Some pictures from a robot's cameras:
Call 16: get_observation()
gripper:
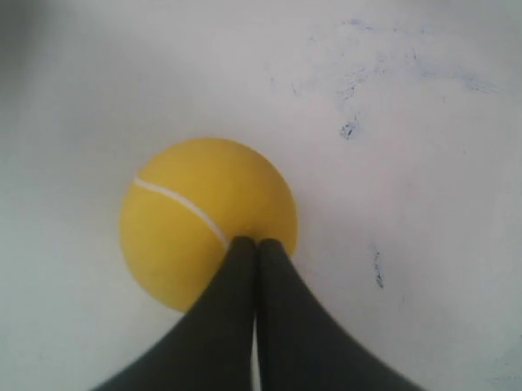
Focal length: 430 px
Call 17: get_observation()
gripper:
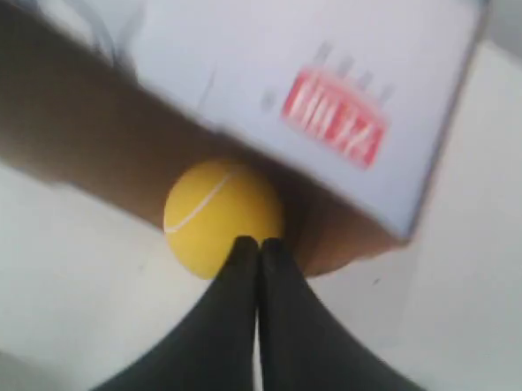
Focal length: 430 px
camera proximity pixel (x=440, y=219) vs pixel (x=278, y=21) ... pixel (x=278, y=21)
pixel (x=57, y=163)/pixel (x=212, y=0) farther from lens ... pixel (x=57, y=163)
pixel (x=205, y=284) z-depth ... 25.2 centimetres
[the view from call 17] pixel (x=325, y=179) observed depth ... 12.9 centimetres
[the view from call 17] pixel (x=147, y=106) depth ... 27.0 centimetres
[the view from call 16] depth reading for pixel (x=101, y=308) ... 16.8 centimetres
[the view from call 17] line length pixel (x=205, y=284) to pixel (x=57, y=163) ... 10.8 centimetres
